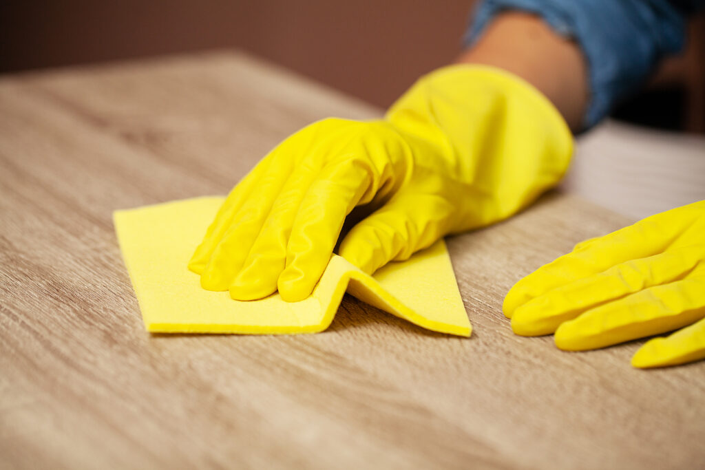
**Give me a length estimate for the glove finger seen at 595,258. Use a full sentence.**
Based on the photo, the length of the glove finger seen at 595,258 is estimated at 95 millimetres.

**Width of the glove cuff please. Tell me briefly.**
The glove cuff is approximately 103 millimetres in width.

**closer one? the yellow cleaning cloth seen at 217,313 / the glove cuff
Use a full sentence.**
Weighing the yellow cleaning cloth seen at 217,313 against the glove cuff for camera distance, the nearer is the yellow cleaning cloth.

**Estimate the distance between the camera and the glove finger seen at 595,258. Use a full sentence.**
The photo places the glove finger seen at 595,258 at a depth of 478 millimetres.

